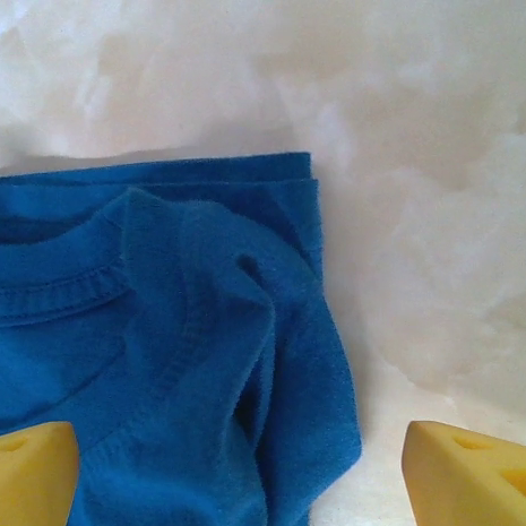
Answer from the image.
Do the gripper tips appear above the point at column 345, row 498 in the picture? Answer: Yes
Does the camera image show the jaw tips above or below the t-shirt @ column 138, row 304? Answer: Below
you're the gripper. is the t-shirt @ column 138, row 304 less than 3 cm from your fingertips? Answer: No
